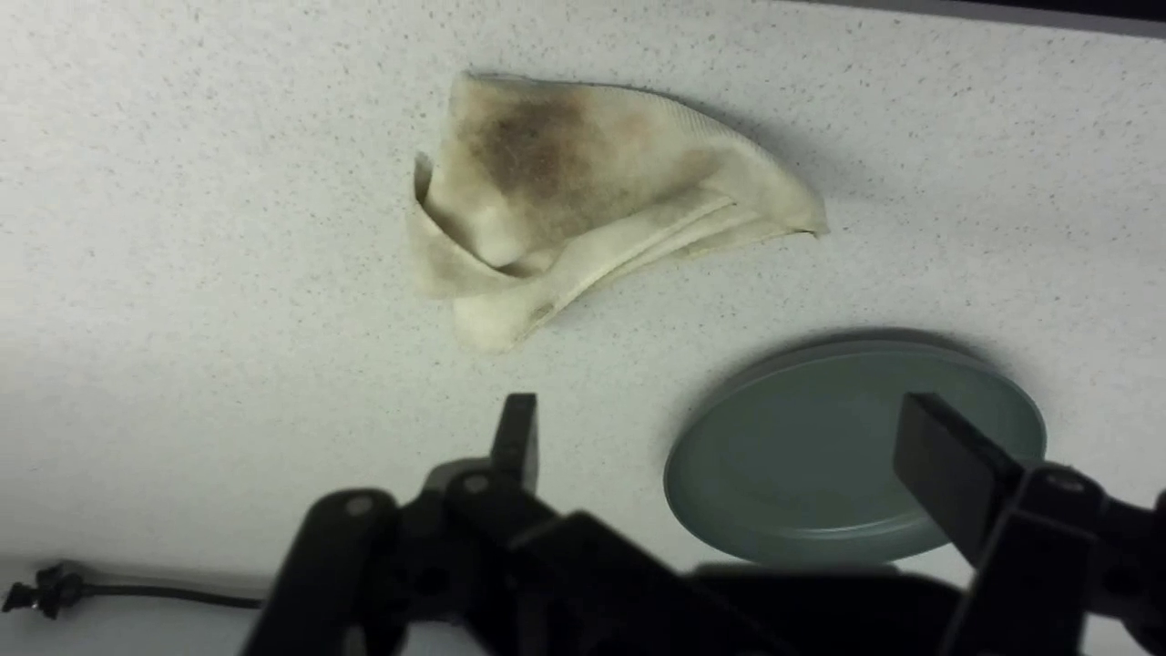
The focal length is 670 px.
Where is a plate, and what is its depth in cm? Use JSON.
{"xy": [802, 456], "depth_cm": 49.0}
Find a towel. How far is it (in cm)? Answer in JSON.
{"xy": [583, 173], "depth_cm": 32.9}
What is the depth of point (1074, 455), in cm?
49.2
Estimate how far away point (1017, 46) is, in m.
0.300
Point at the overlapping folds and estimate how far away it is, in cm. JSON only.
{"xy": [629, 239], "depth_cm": 36.2}
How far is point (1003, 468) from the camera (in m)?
0.125
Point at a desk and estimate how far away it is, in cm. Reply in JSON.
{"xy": [229, 364], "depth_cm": 47.3}
